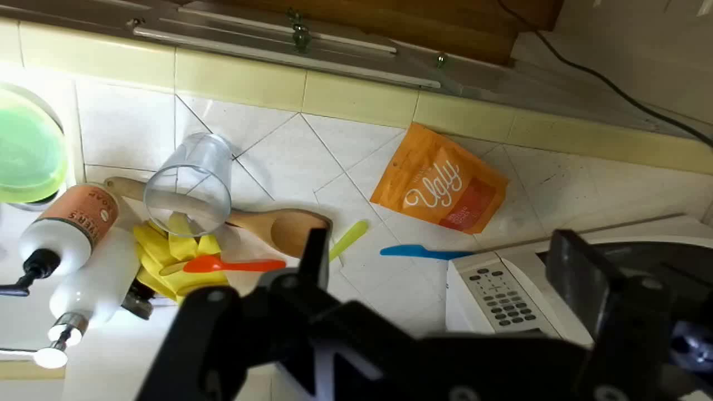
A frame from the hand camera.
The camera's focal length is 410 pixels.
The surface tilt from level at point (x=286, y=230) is 27°.
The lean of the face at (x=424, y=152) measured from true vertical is 86°.
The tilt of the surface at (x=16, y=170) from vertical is 89°.
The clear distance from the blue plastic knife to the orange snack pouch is 6 cm.
